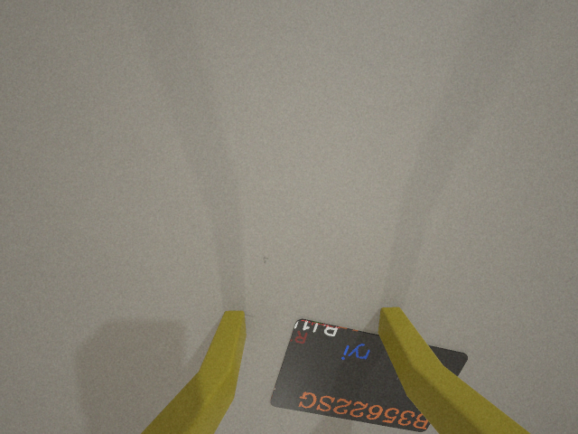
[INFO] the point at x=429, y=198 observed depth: 101mm
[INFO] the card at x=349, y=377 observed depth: 126mm
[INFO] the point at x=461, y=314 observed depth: 117mm
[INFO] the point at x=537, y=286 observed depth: 114mm
